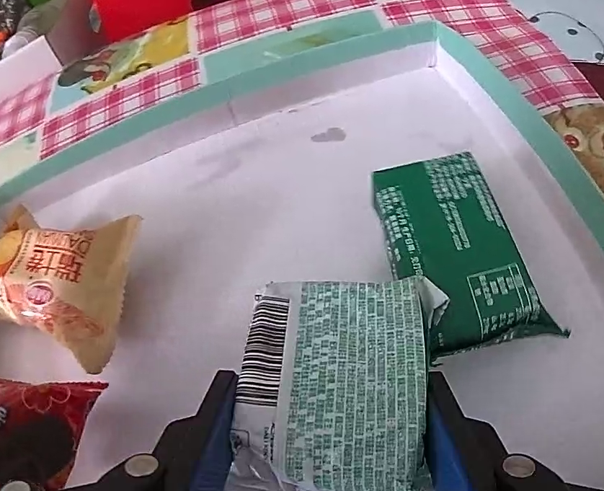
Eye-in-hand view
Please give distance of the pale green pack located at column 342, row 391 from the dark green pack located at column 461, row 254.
2.6 inches
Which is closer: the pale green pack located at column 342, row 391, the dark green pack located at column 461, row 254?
The pale green pack
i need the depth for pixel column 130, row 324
7.3 inches
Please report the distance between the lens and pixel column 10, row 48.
14.5 inches
